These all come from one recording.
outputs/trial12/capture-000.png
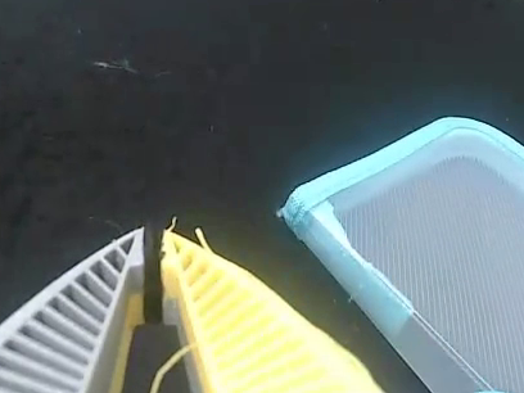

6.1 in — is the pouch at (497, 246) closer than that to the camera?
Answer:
No.
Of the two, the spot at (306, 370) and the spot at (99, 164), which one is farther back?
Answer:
My answer is the spot at (99, 164).
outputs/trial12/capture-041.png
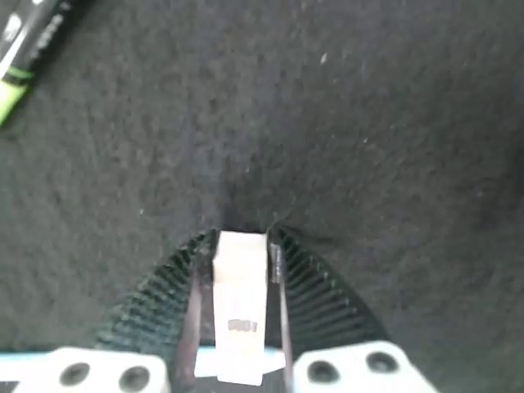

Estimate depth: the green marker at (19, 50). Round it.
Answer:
It's 4 in away.
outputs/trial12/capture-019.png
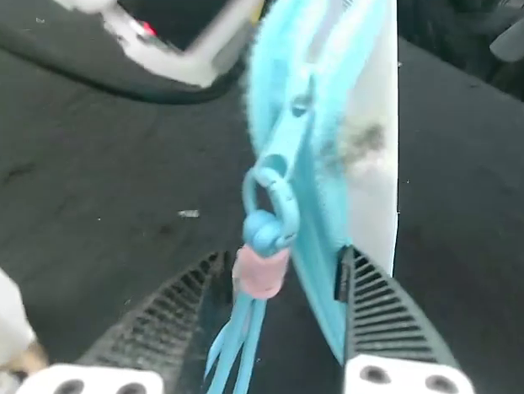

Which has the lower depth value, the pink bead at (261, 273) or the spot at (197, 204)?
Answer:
Closer: the pink bead at (261, 273)
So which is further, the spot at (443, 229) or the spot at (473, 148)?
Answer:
The spot at (473, 148) is the farther one.
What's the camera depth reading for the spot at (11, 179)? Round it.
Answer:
I'd say 12 in.
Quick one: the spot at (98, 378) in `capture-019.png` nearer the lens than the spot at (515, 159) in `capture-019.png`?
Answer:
Yes.
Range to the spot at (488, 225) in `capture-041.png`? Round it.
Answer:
4 in, roughly.
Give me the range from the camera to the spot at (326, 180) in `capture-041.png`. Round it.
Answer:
4 in or so.
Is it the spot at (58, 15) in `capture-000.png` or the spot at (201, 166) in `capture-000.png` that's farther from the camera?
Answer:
The spot at (58, 15) in `capture-000.png` is further.
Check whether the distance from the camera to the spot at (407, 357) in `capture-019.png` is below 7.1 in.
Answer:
Yes.
